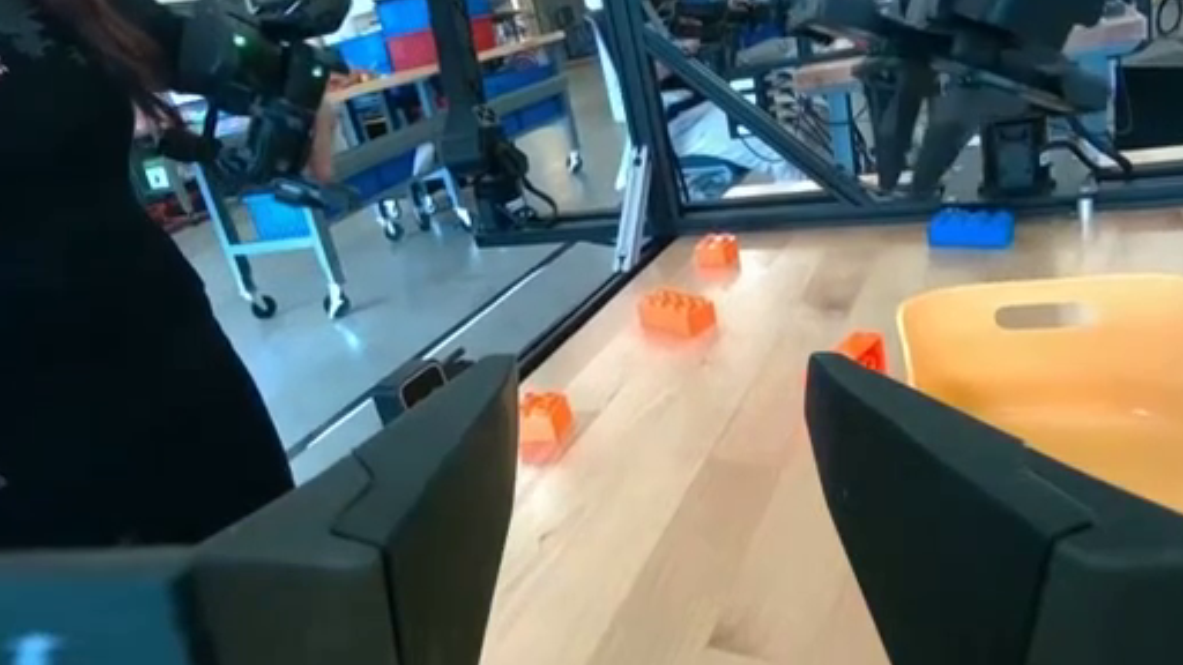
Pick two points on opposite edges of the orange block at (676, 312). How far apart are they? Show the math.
Real span: about 7.1 cm
Endpoints: (638, 303), (715, 322)
Apparent span = sqrt((715 - 638)^2 + (322 - 303)^2) = 79 px
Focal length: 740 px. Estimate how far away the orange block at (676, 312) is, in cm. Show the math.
Distance = focal length * real span / apparent span = 740 * 7.1 / 79 = 66.5 cm
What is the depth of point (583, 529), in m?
0.410
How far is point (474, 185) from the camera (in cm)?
101.3
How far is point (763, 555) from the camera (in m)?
0.361
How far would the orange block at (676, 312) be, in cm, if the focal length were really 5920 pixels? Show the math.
Distance = focal length * real span / apparent span = 5920 * 7.1 / 79 = 532.1 cm
